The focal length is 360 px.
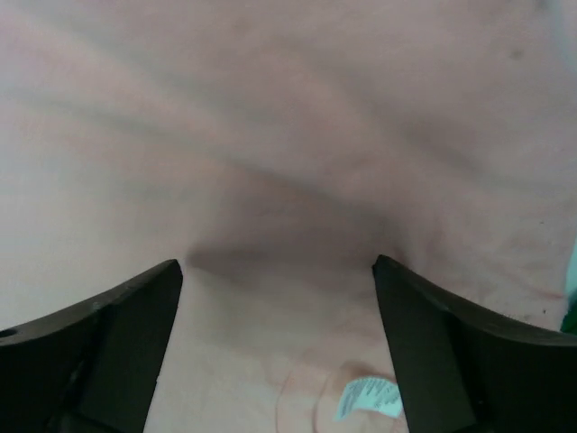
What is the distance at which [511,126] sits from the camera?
0.437 feet

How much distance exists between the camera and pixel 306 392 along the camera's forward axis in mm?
188

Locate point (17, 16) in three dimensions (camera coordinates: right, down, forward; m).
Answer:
(-0.102, -0.075, 0.132)

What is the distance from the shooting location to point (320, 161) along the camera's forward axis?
0.470 ft

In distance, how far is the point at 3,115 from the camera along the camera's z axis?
0.471 feet

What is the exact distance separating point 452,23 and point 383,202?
6.8 cm

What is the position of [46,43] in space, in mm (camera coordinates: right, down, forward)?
(-93, -67, 134)

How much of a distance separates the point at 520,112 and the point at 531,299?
0.085m

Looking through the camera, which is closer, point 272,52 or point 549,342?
point 549,342

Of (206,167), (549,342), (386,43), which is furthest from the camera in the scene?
(206,167)

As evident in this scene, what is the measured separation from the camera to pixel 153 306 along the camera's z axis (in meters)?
0.119

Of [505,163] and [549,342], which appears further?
[505,163]

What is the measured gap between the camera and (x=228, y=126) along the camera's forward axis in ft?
0.461

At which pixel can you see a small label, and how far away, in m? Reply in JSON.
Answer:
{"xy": [365, 397], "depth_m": 0.186}

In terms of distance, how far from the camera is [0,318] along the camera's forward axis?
0.600ft

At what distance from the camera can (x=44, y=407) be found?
0.221 feet

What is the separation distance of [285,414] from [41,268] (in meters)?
0.147

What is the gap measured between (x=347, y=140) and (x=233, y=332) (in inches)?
4.21
